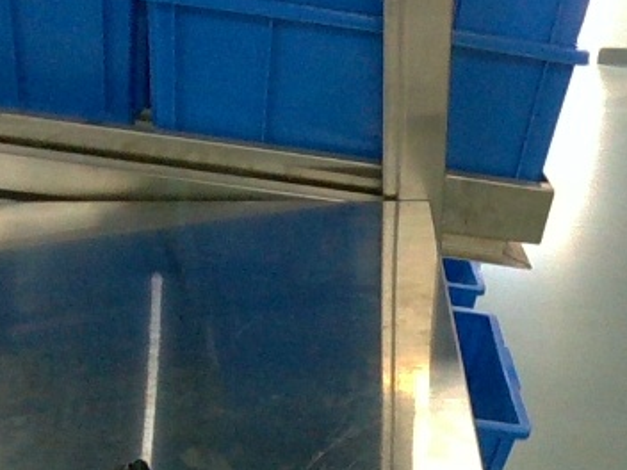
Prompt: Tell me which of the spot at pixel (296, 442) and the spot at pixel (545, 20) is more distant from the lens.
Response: The spot at pixel (545, 20)

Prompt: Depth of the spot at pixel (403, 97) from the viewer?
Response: Approx. 721 millimeters

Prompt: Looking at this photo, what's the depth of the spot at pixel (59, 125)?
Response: Approx. 823 millimeters

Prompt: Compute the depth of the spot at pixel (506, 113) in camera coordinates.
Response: Approx. 807 millimeters

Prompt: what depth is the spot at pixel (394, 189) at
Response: Approx. 763 millimeters

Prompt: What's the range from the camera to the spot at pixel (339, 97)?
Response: Approx. 812 millimeters

